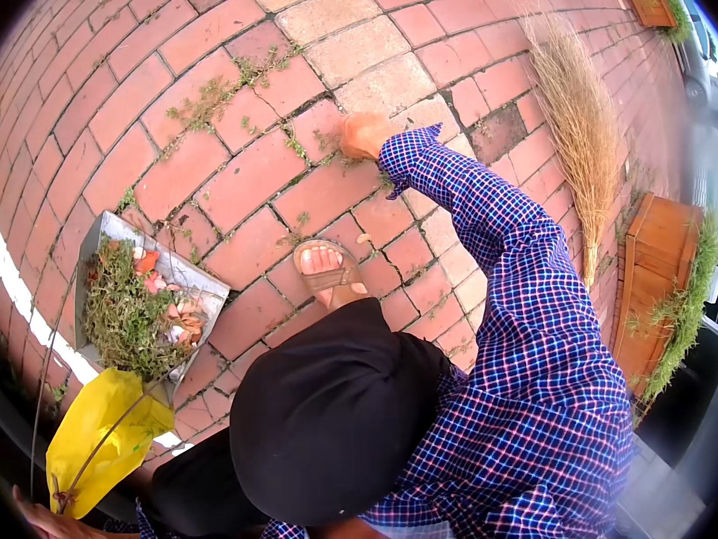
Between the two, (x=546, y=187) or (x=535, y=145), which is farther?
(x=546, y=187)

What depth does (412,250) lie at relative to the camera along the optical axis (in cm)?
61.0

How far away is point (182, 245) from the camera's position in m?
0.463

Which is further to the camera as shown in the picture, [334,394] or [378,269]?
[378,269]

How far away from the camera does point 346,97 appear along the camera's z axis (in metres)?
0.456

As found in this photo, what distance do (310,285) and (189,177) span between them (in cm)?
31.8

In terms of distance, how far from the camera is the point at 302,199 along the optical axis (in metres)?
0.504

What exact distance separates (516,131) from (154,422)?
1.117 meters

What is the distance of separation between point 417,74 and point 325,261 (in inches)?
17.51

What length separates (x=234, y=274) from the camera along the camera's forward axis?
0.517 metres

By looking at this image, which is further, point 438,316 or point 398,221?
point 438,316

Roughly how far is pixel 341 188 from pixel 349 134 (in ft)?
0.454

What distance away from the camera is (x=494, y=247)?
1.020 feet

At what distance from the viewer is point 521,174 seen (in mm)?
634

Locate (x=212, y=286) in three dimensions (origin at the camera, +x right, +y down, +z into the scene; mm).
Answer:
(-291, 36, 492)

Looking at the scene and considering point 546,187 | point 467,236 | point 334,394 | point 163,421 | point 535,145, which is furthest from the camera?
point 546,187

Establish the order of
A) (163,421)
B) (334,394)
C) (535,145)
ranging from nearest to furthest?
(334,394), (163,421), (535,145)

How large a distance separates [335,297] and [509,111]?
0.641 metres

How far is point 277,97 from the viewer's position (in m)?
0.416

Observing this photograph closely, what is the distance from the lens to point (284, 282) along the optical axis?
551 millimetres

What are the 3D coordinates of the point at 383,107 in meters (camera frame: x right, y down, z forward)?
(0.049, -0.324, 0.482)

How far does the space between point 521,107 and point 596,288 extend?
1020 mm

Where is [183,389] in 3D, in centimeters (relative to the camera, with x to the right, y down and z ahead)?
(-46.6, 32.2, 57.5)
